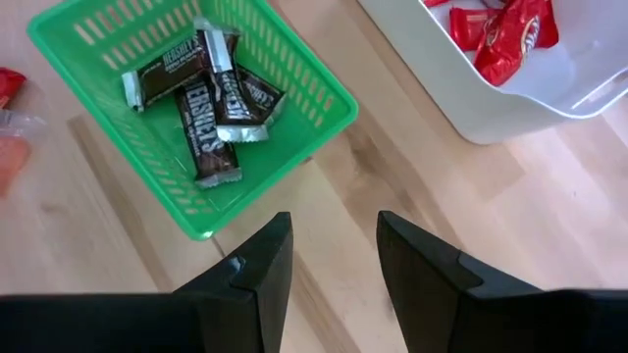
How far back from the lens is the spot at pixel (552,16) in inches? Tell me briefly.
9.5 inches.
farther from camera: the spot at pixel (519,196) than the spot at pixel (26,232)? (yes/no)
yes
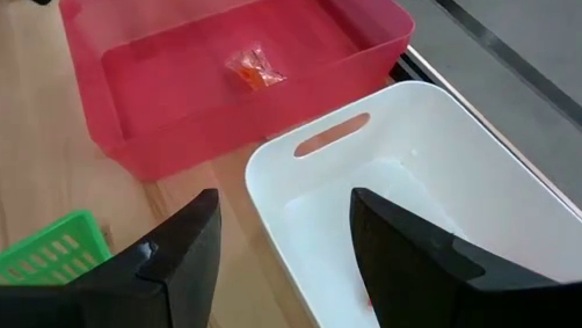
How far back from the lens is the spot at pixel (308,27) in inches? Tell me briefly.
15.2 inches.
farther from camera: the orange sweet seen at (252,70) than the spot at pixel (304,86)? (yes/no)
yes
